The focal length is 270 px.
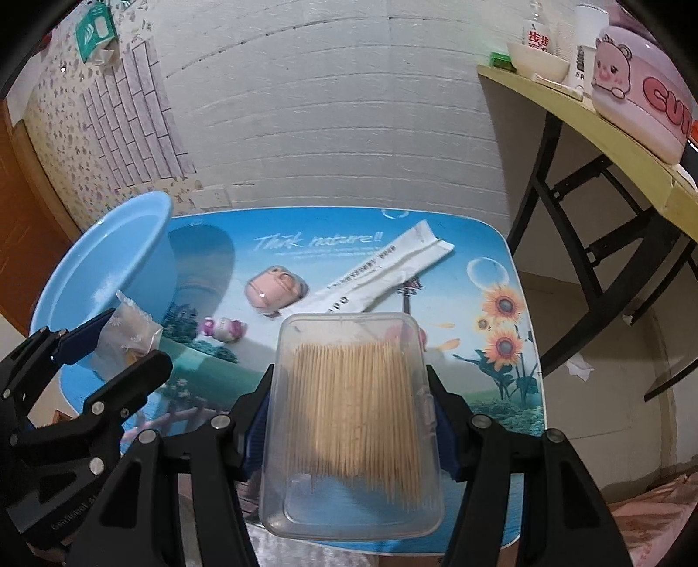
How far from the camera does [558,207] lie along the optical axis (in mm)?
389

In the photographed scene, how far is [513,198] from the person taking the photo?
25.17 inches

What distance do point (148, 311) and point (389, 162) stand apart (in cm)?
67.2

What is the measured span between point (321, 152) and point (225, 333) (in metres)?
0.640

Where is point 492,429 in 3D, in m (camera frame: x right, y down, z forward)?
(0.045, 0.041, 0.068)

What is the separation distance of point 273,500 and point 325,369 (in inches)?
2.27

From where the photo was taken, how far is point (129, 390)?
8.2 centimetres

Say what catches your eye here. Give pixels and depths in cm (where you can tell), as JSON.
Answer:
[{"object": "pink earbud case", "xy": [275, 286], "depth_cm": 22.9}, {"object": "low table", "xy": [501, 371], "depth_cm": 19.0}, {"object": "basin", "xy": [108, 262]}, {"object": "small pink-and-white toy", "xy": [222, 328], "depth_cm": 21.5}, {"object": "long white sachet", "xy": [384, 273], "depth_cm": 24.6}]

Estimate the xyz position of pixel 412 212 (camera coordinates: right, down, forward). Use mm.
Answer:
(81, -113, 328)

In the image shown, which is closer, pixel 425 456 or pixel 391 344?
pixel 425 456

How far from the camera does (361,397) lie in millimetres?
99

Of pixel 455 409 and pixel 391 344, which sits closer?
pixel 455 409

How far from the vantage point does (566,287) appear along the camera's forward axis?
0.816m

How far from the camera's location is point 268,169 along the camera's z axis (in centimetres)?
74.6

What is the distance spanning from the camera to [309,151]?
0.676 meters

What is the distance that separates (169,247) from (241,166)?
2.128 ft

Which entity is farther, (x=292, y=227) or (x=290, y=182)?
(x=290, y=182)

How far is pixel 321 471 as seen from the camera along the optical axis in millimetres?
81
